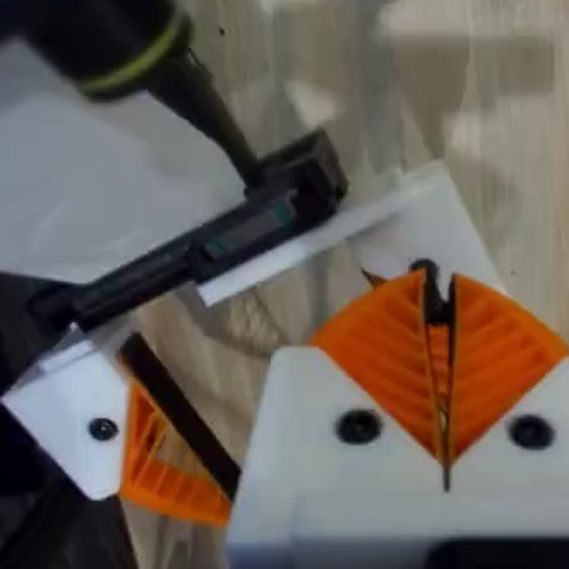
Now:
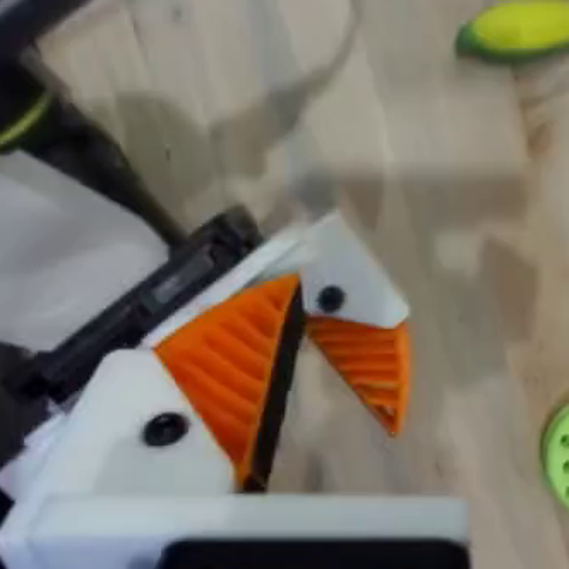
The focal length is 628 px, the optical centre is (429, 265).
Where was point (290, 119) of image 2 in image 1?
[368, 15]
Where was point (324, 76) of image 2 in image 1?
out of view
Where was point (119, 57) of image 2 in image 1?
out of view
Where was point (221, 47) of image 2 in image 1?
out of view
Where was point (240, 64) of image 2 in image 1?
out of view
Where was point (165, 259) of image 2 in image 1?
[239, 200]
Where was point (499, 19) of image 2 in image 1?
out of view
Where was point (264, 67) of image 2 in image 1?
out of view
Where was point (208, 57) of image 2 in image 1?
out of view
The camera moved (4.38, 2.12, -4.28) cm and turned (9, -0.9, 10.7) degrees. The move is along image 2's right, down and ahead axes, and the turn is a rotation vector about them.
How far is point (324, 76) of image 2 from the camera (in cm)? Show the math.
Same point in image 1: out of view, so can't triangulate
Estimated depth ~ 41.1 cm
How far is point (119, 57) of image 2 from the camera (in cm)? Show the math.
Same point in image 1: out of view, so can't triangulate
Estimated depth ~ 39.5 cm
